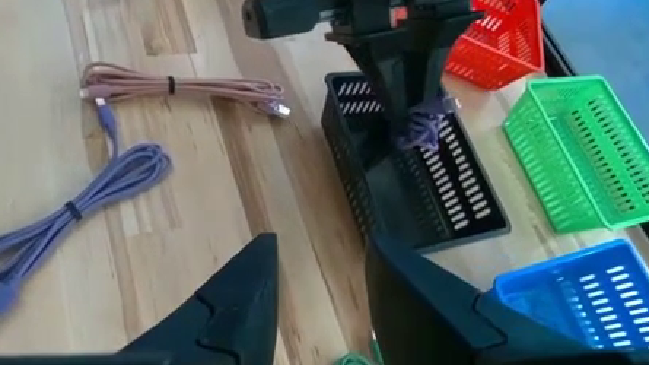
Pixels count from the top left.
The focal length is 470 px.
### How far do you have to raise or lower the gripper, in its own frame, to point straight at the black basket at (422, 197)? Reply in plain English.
Shift 11.5 cm down.

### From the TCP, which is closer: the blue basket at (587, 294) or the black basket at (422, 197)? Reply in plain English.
The nearer one: the black basket.

